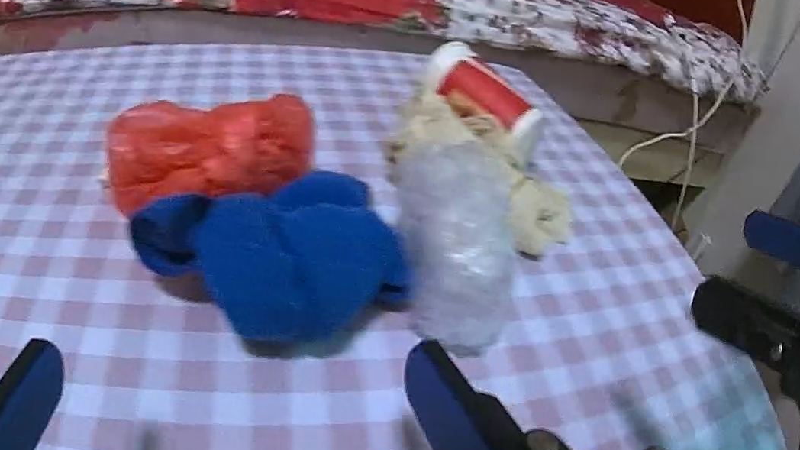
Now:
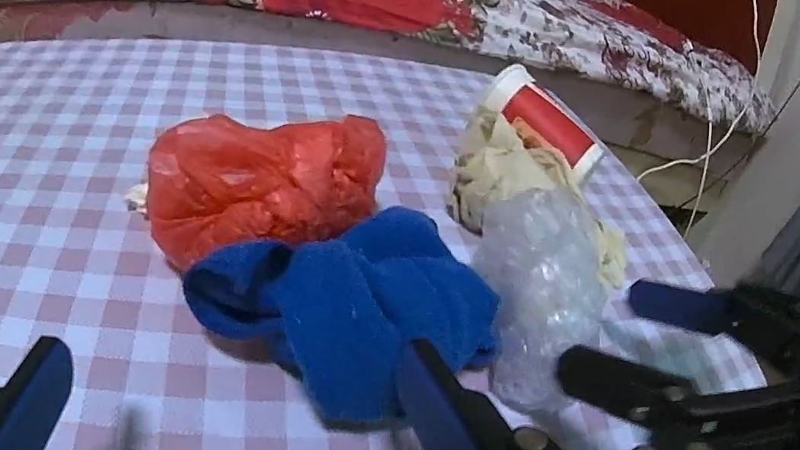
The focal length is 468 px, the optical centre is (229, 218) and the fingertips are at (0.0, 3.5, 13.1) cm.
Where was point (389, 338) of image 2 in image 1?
[285, 265]
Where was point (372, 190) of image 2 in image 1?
[306, 159]
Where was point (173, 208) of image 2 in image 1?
[126, 178]
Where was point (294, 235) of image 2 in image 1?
[225, 195]
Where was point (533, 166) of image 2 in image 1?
[464, 131]
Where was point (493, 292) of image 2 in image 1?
[400, 234]
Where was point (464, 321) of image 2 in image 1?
[364, 257]
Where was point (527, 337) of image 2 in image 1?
[433, 273]
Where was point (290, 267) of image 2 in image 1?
[208, 213]
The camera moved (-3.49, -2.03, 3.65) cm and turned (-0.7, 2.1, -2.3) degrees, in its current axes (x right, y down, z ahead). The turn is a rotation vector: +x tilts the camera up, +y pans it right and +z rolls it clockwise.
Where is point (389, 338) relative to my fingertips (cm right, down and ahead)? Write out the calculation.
In image 1: (285, 265)
Lens distortion: too large to triangulate
Depth by eye ≈ 13.0 cm
Right of the camera ≈ 4.8 cm
Down from the camera ≈ 3.6 cm
Offset = (right, down, depth) - fingertips = (4.8, 3.6, 13.0) - (0.0, 3.5, 13.1) = (4.8, 0.1, -0.1) cm
Between the fingers? maybe
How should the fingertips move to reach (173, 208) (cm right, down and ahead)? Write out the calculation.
In image 1: (126, 178)
Lens distortion: small
Without the rotation = (126, 178) rotated by (0.7, -2.1, 2.3) degrees = (110, 167)
Parallax in x = 110 - 173 = -63 px
Pixels from centre = 110 - 229 = -119 px
Depth = (focal length · move right - pixels from centre · move ahead) / parallax = (468 · (-3.49) - (-119) · 3.65) / (-63) = (-1633.32 - (-434.35)) / (-63) = -1198.97 / (-63) = 19.0 cm
Right of the camera = (x - centre x) · depth / focal length = (173 - 229) · 19.0 / 468 = -2.3 cm
Down from the camera = (y - centre y) · depth / focal length = (208 - 218) · 19.0 / 468 = -0.4 cm
Offset = (right, down, depth) - fingertips = (-2.3, -0.4, 19.0) - (0.0, 3.5, 13.1) = (-2.3, -3.9, 5.9) cm
Between the fingers? no
